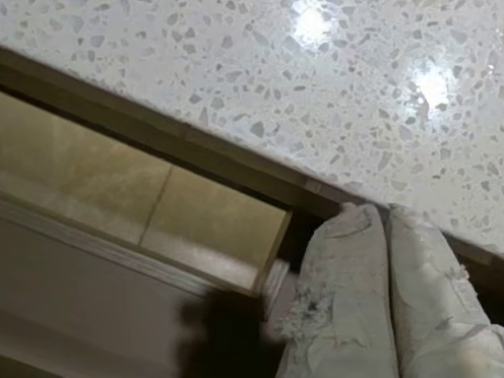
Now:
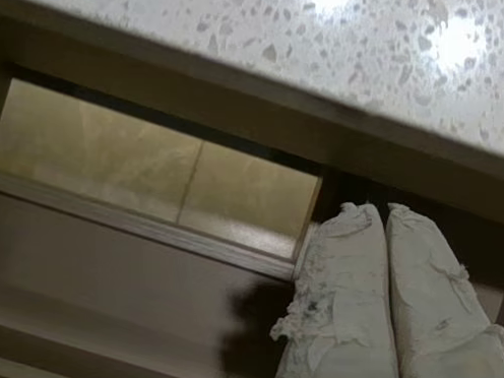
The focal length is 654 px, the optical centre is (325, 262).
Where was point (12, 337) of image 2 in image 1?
out of view
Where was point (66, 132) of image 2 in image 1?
[36, 146]
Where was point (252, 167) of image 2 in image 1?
[221, 197]
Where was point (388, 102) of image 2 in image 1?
[367, 184]
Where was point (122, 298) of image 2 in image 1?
[78, 317]
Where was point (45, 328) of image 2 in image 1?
out of view
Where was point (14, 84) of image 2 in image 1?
out of view
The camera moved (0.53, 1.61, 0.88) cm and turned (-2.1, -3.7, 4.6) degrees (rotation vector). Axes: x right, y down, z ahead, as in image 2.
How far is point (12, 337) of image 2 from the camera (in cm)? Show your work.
In image 1: out of view, so can't triangulate
Estimated depth ~ 75.3 cm
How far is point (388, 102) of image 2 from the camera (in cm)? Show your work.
In image 1: (367, 184)
Lens distortion: small
Without the rotation = (367, 184) rotated by (2.1, 3.7, -4.6) degrees = (402, 154)
Disparity in y = 154 - 102 = 52 px
Pixels from centre = 154 - 262 = -108 px
Depth = (focal length * move down - pixels from centre * move ahead) / disparity = (654 * 1.61 - (-108) * 0.88) / 52 = (1052.94 - (-95.04)) / 52 = 1147.98 / 52 = 22.1 cm
